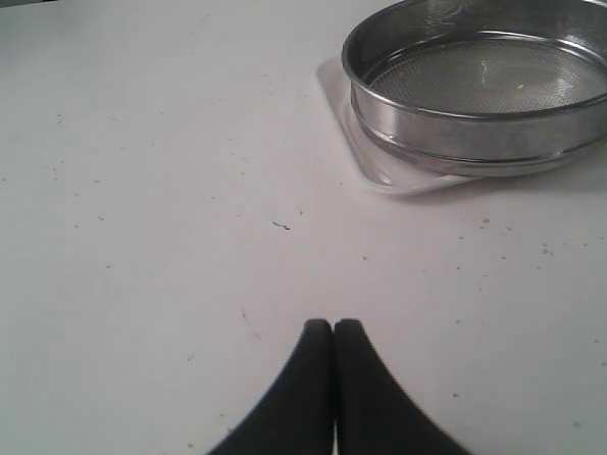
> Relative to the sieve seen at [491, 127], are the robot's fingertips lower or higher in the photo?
lower
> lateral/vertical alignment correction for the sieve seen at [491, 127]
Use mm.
right by 93 millimetres, then up by 22 millimetres
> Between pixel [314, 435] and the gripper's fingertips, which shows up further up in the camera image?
the gripper's fingertips
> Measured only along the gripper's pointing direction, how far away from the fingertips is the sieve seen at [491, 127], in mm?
187 millimetres
